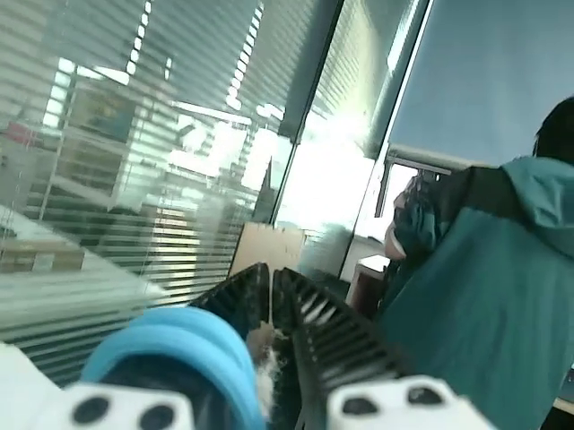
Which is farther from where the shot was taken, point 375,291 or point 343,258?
point 343,258

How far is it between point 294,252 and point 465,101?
1102 mm

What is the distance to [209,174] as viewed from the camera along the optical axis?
3.303 ft

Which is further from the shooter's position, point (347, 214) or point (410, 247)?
point (347, 214)

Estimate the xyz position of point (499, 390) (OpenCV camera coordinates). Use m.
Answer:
(0.444, 0.383, 0.885)

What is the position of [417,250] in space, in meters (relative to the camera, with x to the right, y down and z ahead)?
(0.291, 0.084, 0.970)

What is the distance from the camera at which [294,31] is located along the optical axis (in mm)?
1109

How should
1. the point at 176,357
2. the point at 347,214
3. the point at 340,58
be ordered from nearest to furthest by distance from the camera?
the point at 176,357 < the point at 340,58 < the point at 347,214

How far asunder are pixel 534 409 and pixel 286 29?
3.569ft

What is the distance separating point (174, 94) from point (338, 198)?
3.360 feet

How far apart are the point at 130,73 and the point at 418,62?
62.46 inches

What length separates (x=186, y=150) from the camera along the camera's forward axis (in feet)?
3.010

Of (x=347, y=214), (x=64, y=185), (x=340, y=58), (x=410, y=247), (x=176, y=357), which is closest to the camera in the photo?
(x=176, y=357)

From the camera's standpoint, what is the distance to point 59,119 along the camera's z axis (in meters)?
0.673

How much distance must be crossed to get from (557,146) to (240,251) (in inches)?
33.41

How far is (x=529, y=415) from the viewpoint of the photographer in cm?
88.5

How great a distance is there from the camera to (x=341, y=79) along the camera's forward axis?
4.674 feet

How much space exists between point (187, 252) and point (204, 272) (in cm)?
10.1

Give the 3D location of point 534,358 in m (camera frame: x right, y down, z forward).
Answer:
(0.517, 0.311, 0.876)

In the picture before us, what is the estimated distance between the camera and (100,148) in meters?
0.751

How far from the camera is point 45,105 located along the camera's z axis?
2.121ft

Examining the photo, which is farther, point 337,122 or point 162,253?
point 337,122

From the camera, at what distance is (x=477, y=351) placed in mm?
891
